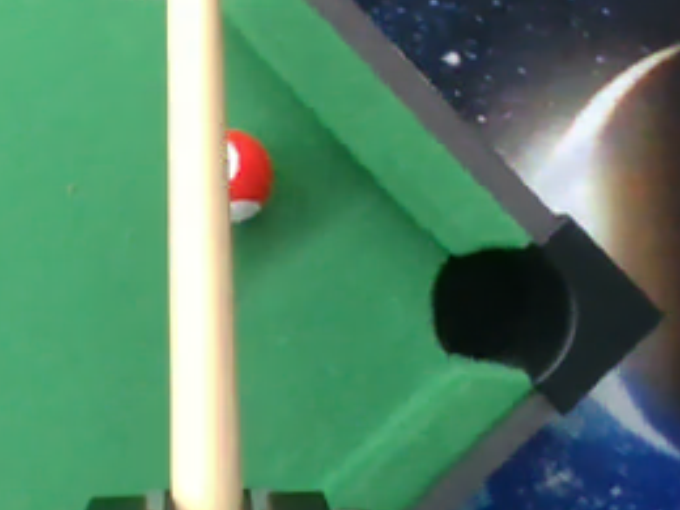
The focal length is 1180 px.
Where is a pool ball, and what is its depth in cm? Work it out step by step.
Location: (252, 166)
Opposite edges: (251, 137), (251, 215)
Apparent size = 215 − 137 = 78 px
Actual size ≈ 2.1 cm
Distance = focal length × actual size ÷ apparent size = 1180 × 2.1 ÷ 78 = 31.8 cm
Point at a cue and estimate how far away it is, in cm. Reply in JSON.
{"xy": [205, 453], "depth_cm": 16.3}
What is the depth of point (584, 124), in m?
0.384
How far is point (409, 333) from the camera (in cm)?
32.6
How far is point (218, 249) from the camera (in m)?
0.178
